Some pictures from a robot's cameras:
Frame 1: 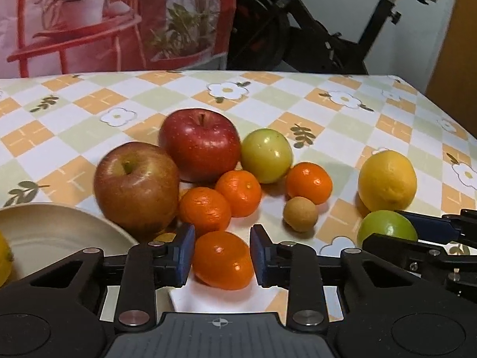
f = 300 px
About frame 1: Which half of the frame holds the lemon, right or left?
right
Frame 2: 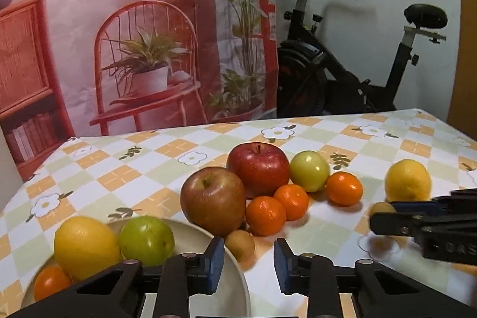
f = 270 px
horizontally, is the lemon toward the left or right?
left
